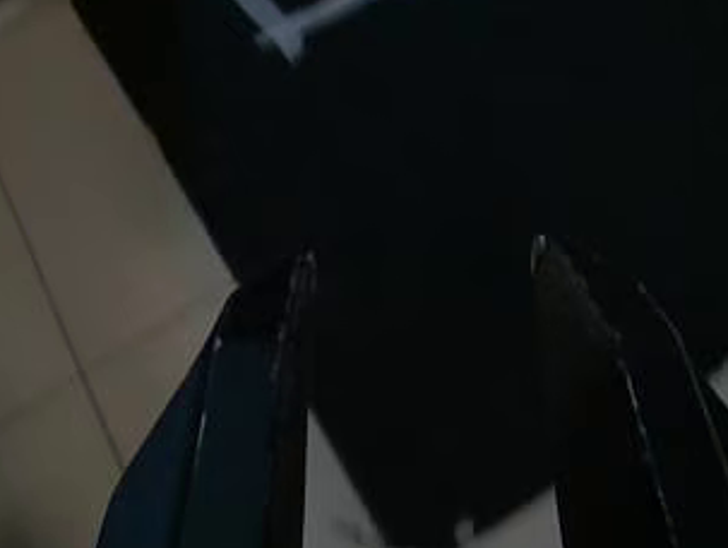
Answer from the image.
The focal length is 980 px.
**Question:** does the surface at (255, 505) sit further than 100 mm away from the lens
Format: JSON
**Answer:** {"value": false}

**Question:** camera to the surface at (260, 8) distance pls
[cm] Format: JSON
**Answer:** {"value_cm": 110.9}

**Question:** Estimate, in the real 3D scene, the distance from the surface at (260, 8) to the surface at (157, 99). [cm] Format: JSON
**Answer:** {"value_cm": 16.5}

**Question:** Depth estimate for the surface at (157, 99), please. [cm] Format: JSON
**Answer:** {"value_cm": 106.6}

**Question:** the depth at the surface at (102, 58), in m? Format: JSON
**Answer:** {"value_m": 1.112}

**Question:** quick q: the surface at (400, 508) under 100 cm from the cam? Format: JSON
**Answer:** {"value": true}

